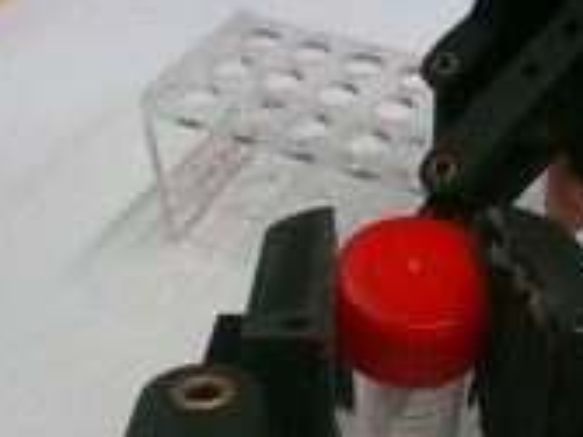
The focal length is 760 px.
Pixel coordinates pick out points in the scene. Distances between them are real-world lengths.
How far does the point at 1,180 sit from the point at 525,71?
0.975 ft

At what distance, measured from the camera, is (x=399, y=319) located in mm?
82

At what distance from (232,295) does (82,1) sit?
0.949ft

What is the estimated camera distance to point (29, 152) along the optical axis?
15.49 inches

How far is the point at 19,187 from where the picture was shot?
1.224 ft

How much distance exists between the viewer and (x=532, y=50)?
145 mm

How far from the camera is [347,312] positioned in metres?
0.09

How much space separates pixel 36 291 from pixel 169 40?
207 mm

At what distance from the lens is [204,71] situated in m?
0.30

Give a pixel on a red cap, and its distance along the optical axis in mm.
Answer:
(410, 298), 84 mm

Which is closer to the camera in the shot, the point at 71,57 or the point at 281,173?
the point at 281,173

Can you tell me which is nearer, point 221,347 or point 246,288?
point 221,347

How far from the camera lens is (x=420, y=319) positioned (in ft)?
0.27

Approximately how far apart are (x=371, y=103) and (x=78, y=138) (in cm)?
17.8

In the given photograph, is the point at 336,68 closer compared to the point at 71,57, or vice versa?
the point at 336,68

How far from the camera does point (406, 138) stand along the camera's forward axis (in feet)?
0.89

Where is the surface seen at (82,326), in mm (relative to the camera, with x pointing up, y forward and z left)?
(-43, 305, 82)

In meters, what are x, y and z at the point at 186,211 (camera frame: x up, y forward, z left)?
(0.003, 0.326, 0.044)
